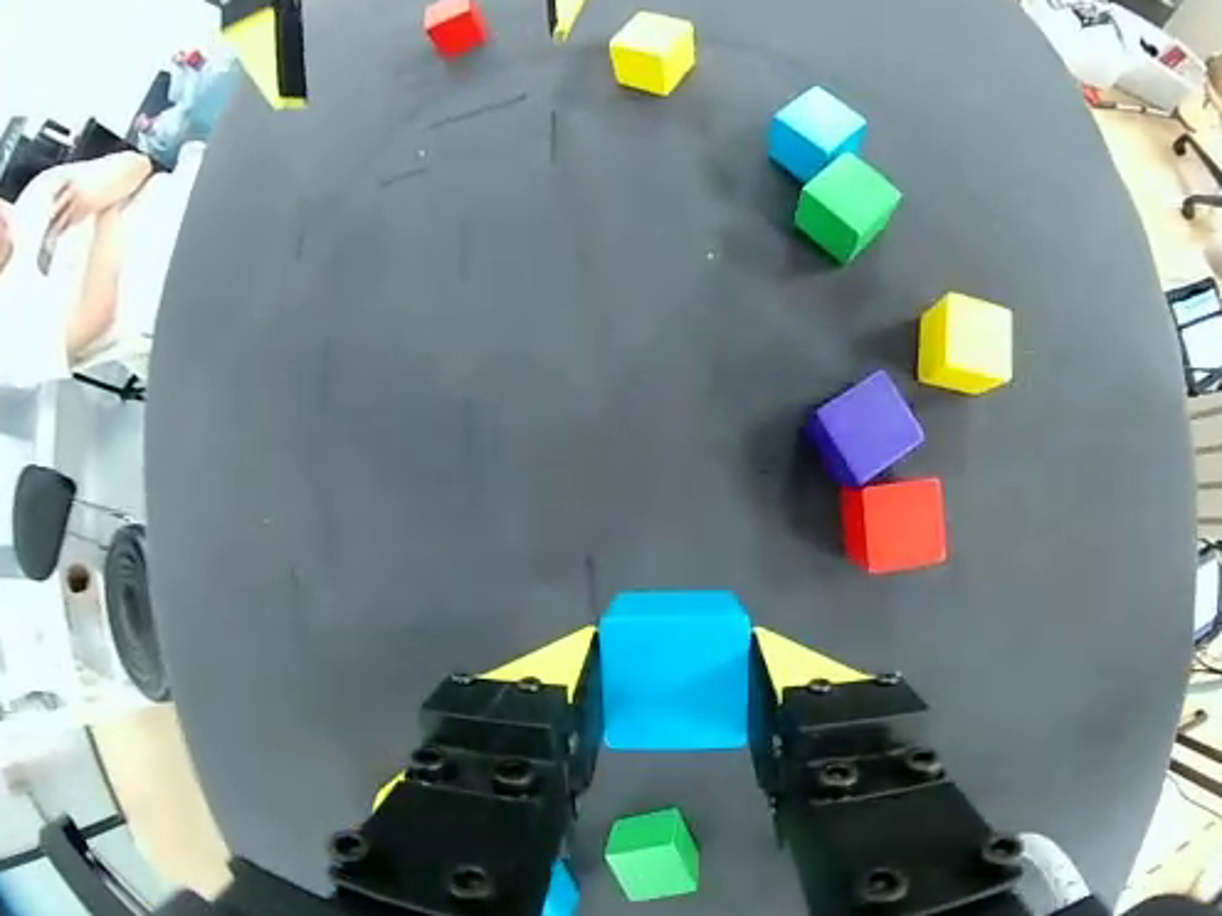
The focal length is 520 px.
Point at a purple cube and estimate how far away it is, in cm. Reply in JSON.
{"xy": [865, 428], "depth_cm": 16.9}
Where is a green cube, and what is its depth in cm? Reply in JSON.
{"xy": [652, 855], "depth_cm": 15.7}
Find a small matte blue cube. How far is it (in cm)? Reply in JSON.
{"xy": [677, 695], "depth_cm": 9.6}
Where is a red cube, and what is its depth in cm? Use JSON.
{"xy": [892, 524], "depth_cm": 16.5}
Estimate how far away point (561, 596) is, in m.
0.200
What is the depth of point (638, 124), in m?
0.223
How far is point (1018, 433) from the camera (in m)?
0.194
